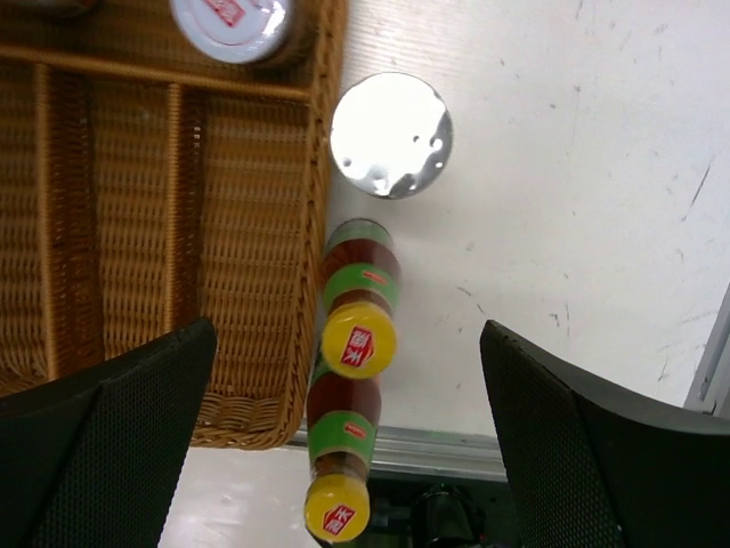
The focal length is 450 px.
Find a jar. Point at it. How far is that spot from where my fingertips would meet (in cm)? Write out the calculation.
Where the fingertips would meet: pixel (346, 330), depth: about 14.9 cm
Jar: pixel (361, 268), depth: about 23.9 cm
Forward = object depth - fingertip depth = 23.9 - 14.9 = 9.0 cm
Right of the fingertips: about 0.4 cm
Down from the fingertips: about -2.3 cm
Total distance = sqrt(forward^2 + right^2 + down^2) = sqrt(9.0^2 + 0.4^2 + (-2.3)^2) = 9.3 cm
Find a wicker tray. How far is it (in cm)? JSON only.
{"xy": [99, 239], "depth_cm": 36.2}
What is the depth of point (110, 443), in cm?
8.9
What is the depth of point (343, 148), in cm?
20.7
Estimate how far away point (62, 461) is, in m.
0.075
